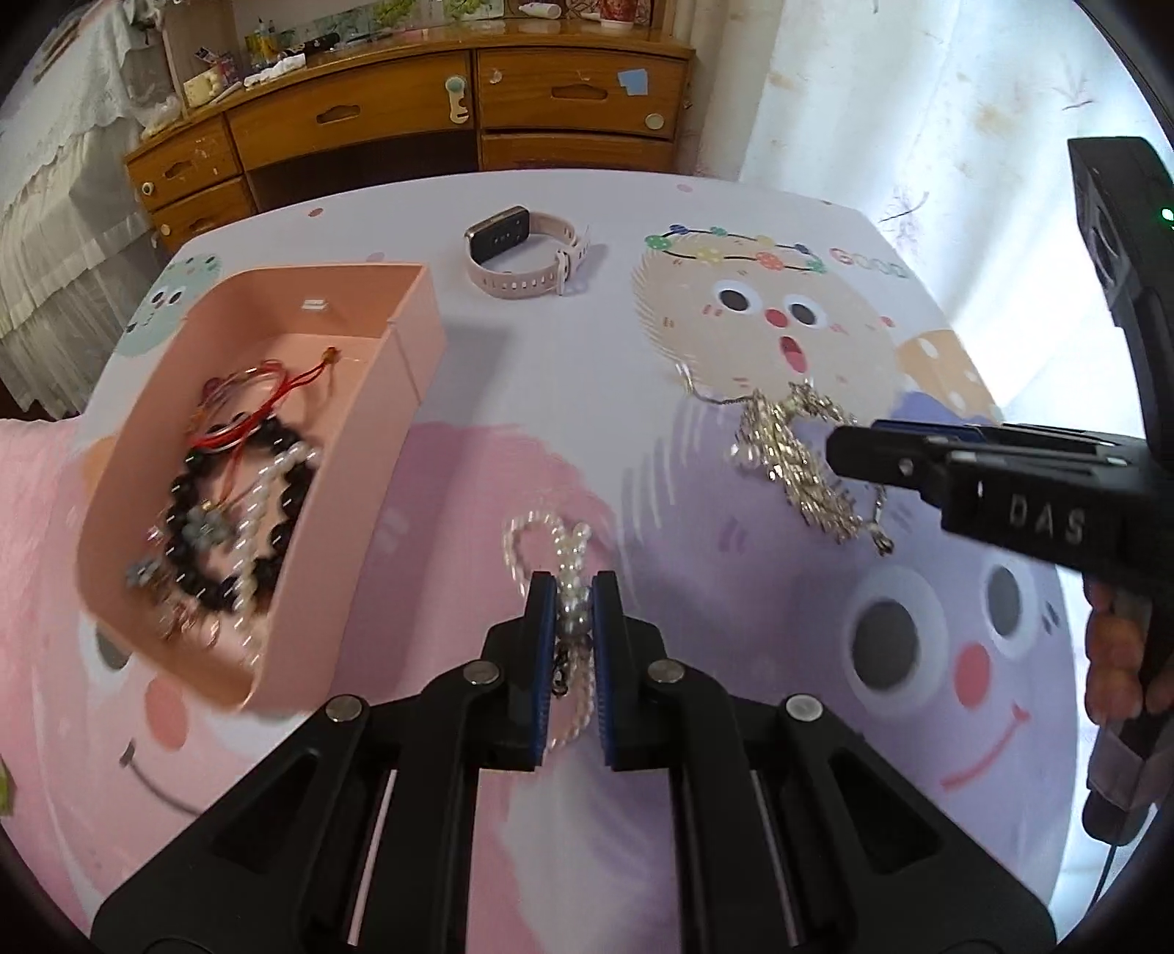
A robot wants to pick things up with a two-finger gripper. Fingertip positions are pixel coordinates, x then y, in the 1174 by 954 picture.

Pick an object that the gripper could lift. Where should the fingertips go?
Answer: [[448, 266], [603, 259]]

